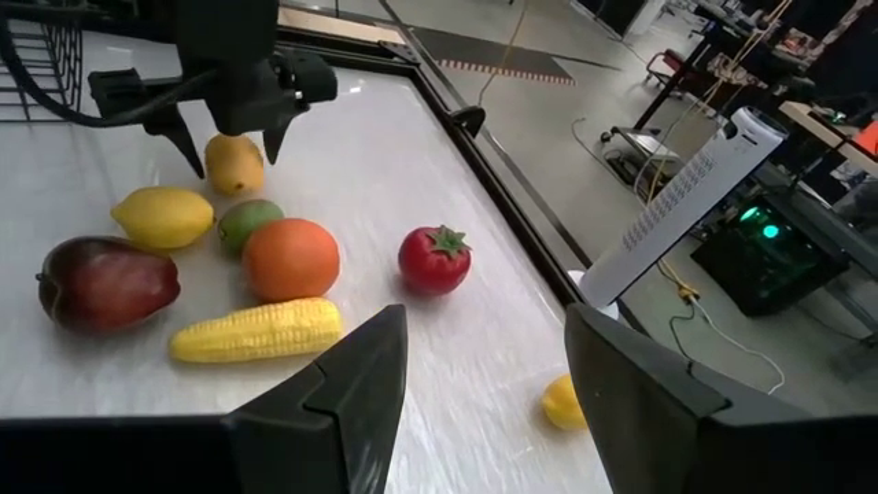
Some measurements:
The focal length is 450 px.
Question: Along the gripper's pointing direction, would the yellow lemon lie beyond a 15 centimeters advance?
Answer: Yes

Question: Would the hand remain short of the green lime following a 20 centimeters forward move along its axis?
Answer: Yes

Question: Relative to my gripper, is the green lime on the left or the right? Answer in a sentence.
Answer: Pretty sure it's left.

